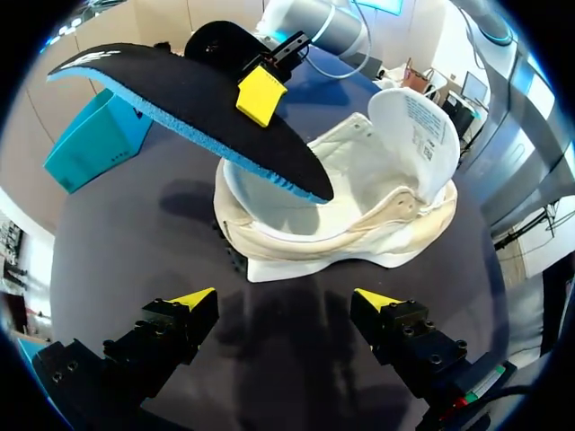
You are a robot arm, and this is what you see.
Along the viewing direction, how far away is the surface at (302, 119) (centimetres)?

Approximately 31.1 cm.

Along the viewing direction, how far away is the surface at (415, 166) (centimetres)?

Approximately 12.0 cm.

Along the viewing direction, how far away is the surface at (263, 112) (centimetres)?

Approximately 9.5 cm.

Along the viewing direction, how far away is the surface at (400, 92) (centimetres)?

Approximately 8.2 cm.

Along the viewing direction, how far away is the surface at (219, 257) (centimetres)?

Approximately 19.8 cm.

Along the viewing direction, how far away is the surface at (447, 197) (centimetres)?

Approximately 15.6 cm.

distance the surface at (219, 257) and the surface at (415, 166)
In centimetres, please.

About 20.8 cm.

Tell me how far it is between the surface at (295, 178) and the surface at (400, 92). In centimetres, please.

Around 8.9 cm, point to point.

